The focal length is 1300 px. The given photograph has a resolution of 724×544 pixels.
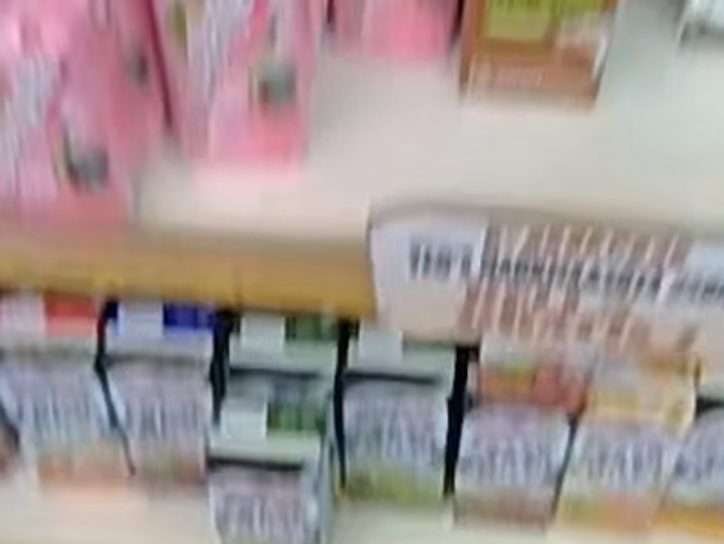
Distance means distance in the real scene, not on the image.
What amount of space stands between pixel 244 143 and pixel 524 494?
291 mm

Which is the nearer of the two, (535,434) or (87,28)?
(87,28)

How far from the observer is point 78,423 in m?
0.683

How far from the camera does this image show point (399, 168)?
20.28 inches

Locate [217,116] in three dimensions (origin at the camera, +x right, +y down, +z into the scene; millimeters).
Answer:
(-51, -55, 467)

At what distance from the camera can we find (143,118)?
1.609 feet

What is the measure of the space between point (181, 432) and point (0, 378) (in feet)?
0.314

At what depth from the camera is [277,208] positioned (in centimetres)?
50.3

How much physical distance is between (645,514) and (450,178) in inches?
10.59

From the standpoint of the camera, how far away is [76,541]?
758 mm

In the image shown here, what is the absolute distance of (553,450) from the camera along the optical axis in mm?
649

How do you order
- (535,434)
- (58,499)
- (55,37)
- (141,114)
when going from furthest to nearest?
(58,499) > (535,434) > (141,114) > (55,37)

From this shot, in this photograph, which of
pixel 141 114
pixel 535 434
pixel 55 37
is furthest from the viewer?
pixel 535 434

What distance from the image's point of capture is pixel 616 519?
2.295ft

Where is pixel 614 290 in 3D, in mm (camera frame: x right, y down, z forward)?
(83, 6, 424)

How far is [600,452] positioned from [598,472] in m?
0.019

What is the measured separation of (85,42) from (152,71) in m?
0.073

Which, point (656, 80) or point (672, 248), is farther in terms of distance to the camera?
point (656, 80)

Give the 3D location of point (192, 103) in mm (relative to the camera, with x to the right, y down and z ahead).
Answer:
(-60, -59, 464)

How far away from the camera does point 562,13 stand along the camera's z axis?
475 mm

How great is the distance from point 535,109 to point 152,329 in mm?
231

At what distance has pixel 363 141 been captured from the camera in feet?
1.687
